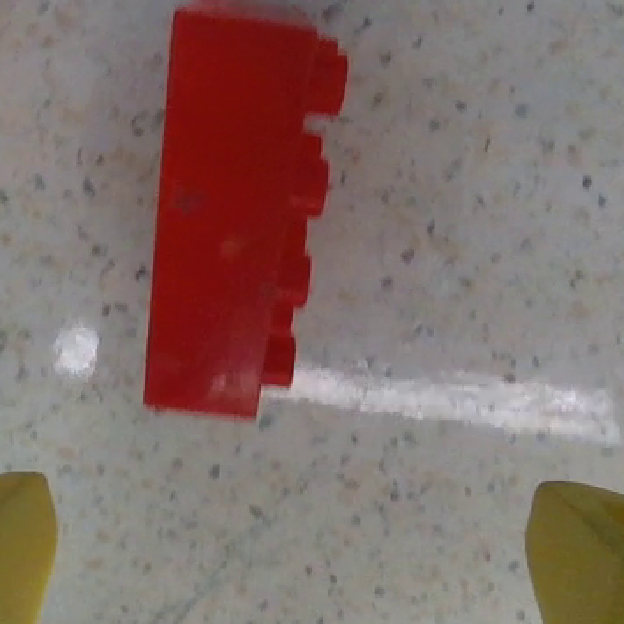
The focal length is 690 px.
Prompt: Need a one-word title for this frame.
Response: Brick

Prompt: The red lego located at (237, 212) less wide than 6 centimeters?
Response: yes

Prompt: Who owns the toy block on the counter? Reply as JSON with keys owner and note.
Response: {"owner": null, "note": "can't tell from the photo"}

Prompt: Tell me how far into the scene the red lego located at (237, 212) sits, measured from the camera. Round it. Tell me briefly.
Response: Close to 10 centimeters.

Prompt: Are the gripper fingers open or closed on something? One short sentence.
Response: The fingers are open, with nothing held between them.

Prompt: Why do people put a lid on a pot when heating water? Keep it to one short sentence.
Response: A lid traps heat and steam, so the water boils faster.

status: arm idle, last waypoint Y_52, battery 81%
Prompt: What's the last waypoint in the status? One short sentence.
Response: The last waypoint is Y_52.

